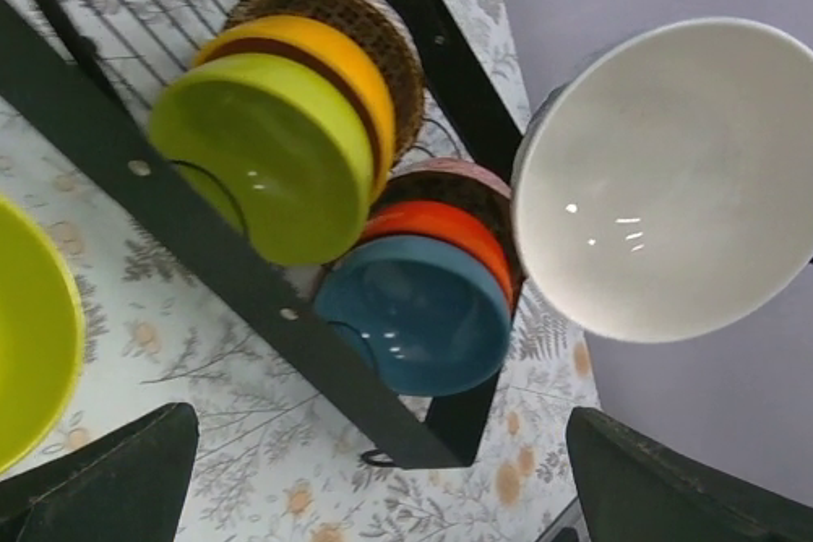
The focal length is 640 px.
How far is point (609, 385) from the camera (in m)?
0.764
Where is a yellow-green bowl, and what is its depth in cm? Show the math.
Pixel: (257, 119)
Opposite edges: (195, 68), (359, 232)
Size in the image = √((359 - 195)² + (232 - 68)²) = 232 px
True size ≈ 10.1 cm
Depth = focal length × true size / size in the image = 640 × 10.1 / 232 = 27.9 cm
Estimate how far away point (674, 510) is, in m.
0.096
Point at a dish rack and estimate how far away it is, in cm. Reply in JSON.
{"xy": [77, 33], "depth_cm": 22.7}
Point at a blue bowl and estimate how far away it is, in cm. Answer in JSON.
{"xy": [411, 301], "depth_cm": 38.6}
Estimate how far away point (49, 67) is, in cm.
23.5
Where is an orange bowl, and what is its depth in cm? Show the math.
Pixel: (443, 223)
Opposite edges: (378, 212), (511, 269)
Size in the image = √((511 - 378)² + (269 - 212)²) = 145 px
True size ≈ 8.4 cm
Depth = focal length × true size / size in the image = 640 × 8.4 / 145 = 37.1 cm
